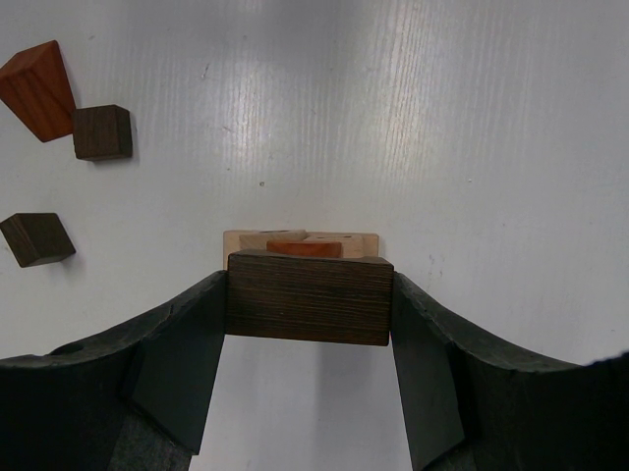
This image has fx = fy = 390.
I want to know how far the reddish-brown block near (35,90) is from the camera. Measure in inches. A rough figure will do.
9in.
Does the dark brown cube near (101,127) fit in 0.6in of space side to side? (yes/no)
No.
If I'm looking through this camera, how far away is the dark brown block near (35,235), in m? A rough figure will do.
0.23m.
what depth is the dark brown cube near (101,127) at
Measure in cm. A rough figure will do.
23cm.
